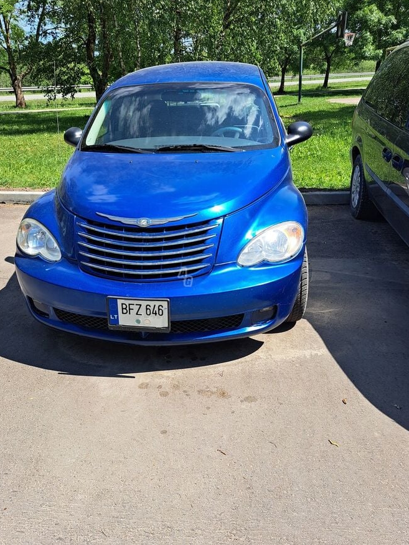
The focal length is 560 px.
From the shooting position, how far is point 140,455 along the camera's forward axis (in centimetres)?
277

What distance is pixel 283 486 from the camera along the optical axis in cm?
256

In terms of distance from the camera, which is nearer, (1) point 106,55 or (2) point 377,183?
(2) point 377,183

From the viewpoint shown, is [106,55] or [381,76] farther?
[106,55]

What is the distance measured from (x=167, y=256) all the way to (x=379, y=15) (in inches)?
1389

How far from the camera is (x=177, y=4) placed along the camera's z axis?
49.2 feet

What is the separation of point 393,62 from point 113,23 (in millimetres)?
12555

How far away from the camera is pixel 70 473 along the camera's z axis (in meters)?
2.64

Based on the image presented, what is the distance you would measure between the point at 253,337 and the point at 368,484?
1.54m

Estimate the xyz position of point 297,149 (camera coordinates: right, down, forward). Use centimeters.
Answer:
(184, -245, 1113)

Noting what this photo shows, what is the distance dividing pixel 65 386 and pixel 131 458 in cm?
82

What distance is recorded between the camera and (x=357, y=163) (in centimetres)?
644

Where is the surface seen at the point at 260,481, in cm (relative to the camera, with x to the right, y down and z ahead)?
(26, 98, 259)

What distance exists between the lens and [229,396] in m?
3.26

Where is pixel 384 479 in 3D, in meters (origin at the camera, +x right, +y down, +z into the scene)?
(0.84, 0.96, 2.60)

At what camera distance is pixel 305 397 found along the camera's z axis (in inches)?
128

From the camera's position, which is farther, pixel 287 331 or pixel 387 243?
pixel 387 243

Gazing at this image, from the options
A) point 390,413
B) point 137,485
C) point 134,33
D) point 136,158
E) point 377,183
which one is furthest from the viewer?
point 134,33

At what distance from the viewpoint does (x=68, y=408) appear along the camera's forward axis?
314 centimetres

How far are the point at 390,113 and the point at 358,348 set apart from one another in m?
2.48

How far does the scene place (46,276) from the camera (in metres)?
3.43

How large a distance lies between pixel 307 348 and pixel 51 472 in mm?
1909

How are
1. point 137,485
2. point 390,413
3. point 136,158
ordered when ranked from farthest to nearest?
1. point 136,158
2. point 390,413
3. point 137,485
